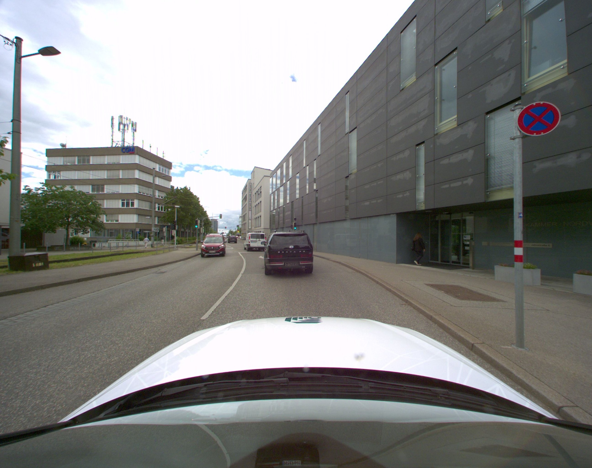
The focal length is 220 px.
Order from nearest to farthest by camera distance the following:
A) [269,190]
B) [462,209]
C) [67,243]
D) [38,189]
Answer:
1. [462,209]
2. [38,189]
3. [67,243]
4. [269,190]

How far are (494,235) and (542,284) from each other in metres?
3.84

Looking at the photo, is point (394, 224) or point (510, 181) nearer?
point (510, 181)

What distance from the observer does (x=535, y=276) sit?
8.31m

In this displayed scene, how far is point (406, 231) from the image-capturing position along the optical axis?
12459 millimetres

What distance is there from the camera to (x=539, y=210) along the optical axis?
893cm

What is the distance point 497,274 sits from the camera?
7.75m

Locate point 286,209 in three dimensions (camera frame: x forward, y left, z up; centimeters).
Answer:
(3166, 195, 324)

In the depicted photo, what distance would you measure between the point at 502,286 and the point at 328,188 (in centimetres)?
1452

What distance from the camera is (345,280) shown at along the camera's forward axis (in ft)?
24.3

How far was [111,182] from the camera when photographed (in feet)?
163

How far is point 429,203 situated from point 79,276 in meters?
14.5

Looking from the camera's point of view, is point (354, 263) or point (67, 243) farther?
point (67, 243)

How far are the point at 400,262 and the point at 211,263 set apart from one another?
10.7m

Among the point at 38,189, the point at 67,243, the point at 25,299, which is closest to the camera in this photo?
the point at 25,299

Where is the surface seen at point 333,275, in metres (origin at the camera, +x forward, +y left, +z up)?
(8.33, -1.24, -1.58)

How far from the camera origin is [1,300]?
18.2ft

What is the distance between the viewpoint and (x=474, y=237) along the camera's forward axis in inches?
431

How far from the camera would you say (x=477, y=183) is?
823 cm

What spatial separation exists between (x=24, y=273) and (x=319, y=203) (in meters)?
18.4

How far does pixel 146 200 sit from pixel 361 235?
182 feet

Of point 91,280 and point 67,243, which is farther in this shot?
point 67,243

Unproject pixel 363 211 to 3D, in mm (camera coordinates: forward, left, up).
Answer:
(14802, -4203, 1402)
